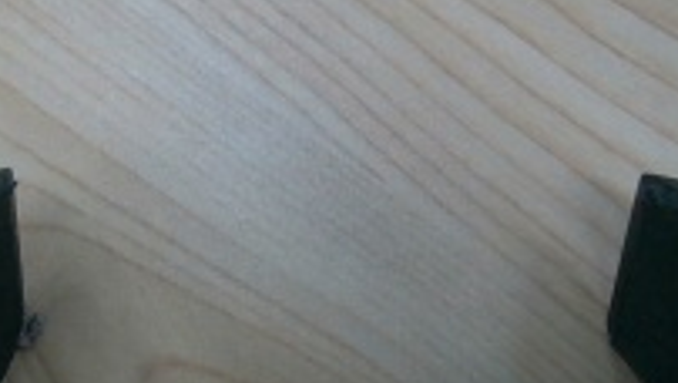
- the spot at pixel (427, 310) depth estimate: 10.5 cm
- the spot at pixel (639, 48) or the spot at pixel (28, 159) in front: the spot at pixel (28, 159)
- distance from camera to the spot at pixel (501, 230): 11.2 cm
